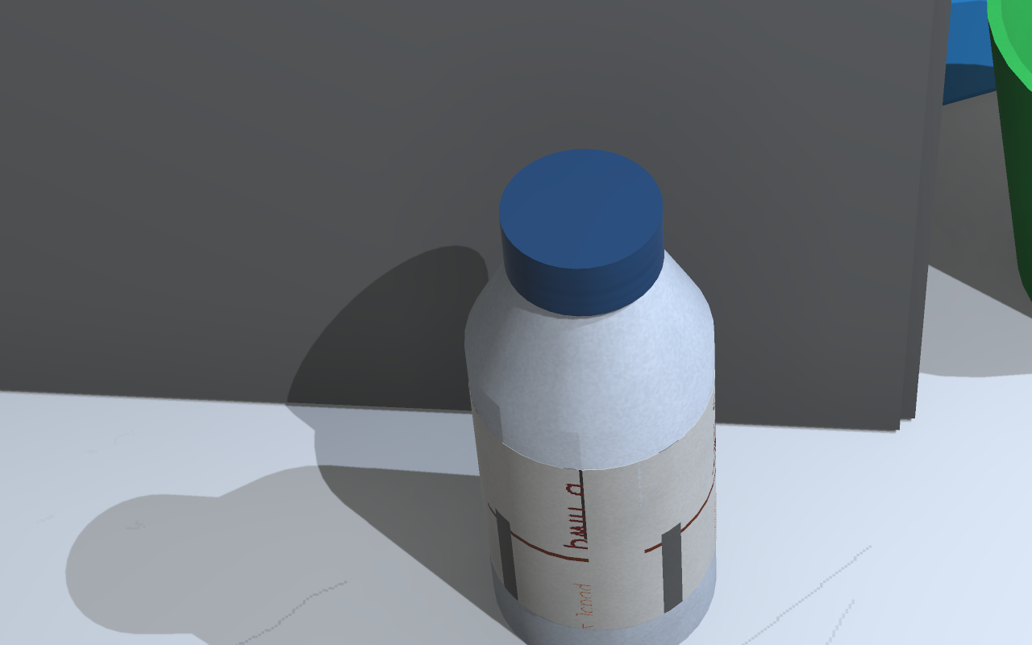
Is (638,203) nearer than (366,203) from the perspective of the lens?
Yes

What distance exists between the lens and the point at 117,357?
1.921 ft

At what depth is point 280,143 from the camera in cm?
52.6

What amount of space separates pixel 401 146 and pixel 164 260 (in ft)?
0.22

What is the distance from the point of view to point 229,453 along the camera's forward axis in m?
0.58

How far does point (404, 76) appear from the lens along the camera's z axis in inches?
19.97

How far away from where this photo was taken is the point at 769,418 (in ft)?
1.89

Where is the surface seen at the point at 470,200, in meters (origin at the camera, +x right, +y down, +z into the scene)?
(-0.009, -0.025, 0.533)

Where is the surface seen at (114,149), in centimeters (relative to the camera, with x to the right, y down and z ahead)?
(-8.3, -3.6, 53.2)

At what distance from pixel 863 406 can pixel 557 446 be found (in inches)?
4.36

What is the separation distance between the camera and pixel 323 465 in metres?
0.58

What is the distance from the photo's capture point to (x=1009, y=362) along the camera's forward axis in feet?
1.93

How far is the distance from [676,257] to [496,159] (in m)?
0.05

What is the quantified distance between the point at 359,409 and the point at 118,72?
0.11 meters

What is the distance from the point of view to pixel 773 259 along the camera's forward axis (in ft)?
1.76

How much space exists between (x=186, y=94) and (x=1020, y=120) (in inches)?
6.92

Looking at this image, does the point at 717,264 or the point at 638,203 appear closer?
the point at 638,203

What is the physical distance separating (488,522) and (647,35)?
0.355 ft

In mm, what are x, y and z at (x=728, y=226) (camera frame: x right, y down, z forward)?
(44, -20, 530)

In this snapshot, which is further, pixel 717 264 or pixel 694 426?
pixel 717 264

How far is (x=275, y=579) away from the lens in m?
0.56
